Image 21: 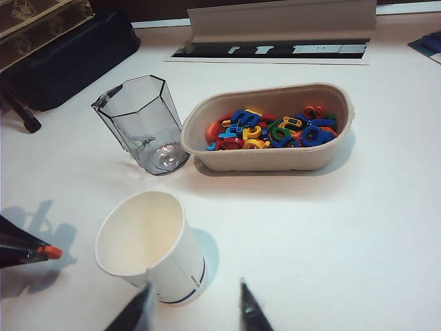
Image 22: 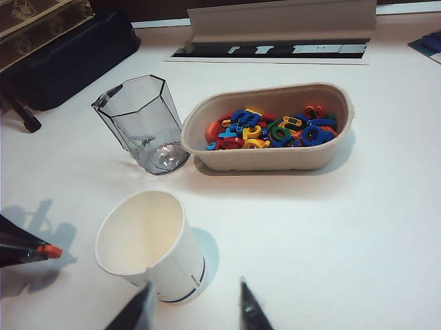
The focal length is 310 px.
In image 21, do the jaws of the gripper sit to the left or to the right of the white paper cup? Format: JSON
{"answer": "right"}
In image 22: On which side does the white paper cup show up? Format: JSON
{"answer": "left"}
